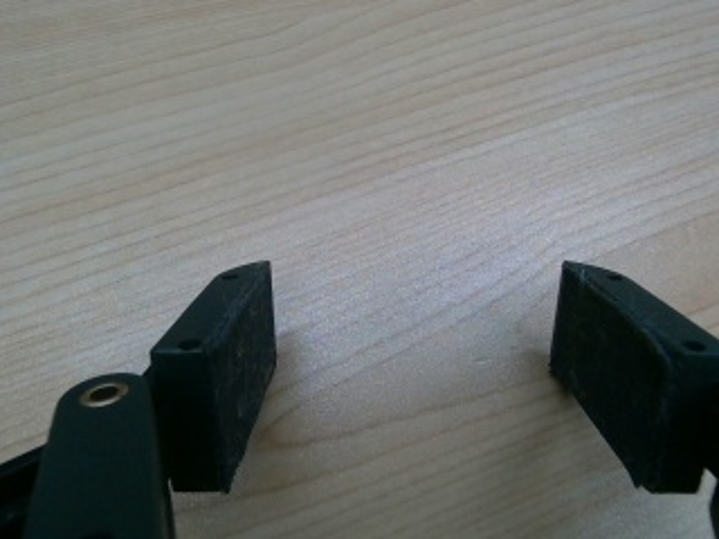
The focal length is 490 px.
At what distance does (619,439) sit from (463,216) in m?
0.069

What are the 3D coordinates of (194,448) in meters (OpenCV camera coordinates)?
(-0.023, 0.025, 0.068)

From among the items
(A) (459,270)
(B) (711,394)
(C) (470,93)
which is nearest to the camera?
(B) (711,394)

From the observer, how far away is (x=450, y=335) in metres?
0.113

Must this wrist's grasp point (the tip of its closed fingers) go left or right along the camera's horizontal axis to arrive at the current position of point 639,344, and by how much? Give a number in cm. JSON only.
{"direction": "right", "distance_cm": 2.9}

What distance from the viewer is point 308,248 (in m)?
0.125

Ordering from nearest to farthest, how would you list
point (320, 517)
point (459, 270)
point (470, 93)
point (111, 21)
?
point (320, 517)
point (459, 270)
point (470, 93)
point (111, 21)

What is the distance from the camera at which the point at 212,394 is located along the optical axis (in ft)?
0.217

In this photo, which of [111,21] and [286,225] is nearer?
[286,225]

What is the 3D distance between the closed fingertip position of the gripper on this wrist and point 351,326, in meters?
0.014

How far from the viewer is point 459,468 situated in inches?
3.88

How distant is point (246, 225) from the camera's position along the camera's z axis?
0.421 feet

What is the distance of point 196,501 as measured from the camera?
0.316 feet

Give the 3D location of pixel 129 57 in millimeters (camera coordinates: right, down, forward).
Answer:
(-77, -71, 163)

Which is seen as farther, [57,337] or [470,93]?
[470,93]

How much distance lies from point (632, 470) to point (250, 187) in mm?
108

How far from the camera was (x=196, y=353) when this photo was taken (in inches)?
2.55

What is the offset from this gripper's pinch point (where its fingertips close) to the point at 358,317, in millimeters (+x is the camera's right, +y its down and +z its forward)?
(-11, 4, 2)

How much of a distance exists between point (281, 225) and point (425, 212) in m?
0.038

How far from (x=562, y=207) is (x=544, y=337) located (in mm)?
39

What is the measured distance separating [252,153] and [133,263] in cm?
4.5

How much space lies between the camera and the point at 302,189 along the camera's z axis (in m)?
0.134

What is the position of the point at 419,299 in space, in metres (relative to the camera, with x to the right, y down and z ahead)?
(0.014, 0.007, 0.117)

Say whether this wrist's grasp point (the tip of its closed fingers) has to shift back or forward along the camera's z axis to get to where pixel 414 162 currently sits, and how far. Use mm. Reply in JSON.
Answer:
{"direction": "forward", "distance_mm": 25}

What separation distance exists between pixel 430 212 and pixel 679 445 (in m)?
0.079

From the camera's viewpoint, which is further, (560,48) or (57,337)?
(560,48)

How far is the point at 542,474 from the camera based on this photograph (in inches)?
3.84
